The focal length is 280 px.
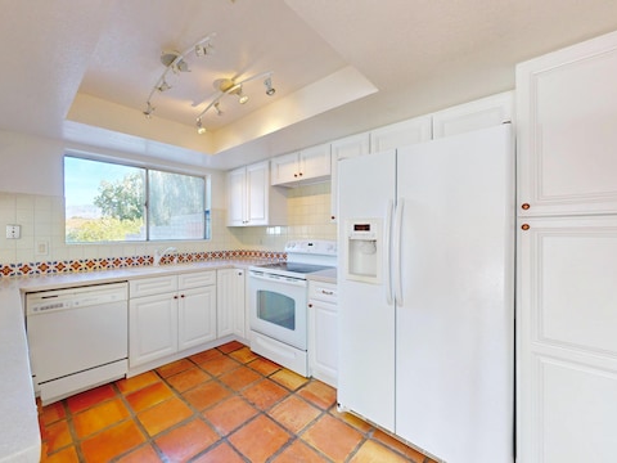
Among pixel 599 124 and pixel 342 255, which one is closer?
pixel 599 124

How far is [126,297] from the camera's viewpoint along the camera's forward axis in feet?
7.35

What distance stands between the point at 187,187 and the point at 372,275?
2.70 meters

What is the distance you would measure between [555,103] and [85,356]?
3.31 meters

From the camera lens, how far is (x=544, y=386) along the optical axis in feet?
4.56

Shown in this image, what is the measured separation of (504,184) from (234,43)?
64.9 inches

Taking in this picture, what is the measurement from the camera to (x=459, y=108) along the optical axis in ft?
6.53

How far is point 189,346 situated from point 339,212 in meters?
2.00

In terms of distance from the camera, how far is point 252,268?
9.40ft

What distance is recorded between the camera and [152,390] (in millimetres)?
2111

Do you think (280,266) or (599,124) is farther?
(280,266)

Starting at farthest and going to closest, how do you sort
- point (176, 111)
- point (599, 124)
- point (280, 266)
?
1. point (280, 266)
2. point (176, 111)
3. point (599, 124)

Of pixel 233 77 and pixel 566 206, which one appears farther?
pixel 233 77

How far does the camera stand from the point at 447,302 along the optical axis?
1.52m

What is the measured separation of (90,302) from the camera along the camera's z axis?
2043mm

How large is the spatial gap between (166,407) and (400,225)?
2037 mm

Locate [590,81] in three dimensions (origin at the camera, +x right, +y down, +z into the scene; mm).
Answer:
(1225, -659, 1349)

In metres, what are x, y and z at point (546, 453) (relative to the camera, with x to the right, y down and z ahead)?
(1.07, 1.01, 1.38)

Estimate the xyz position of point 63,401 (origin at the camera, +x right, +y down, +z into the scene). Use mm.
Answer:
(-1824, 1262, 1912)

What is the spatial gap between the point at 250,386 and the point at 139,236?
78.1 inches

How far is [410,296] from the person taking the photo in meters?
1.63

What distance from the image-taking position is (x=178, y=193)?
3.37 meters

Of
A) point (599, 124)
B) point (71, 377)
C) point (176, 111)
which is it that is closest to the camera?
point (599, 124)
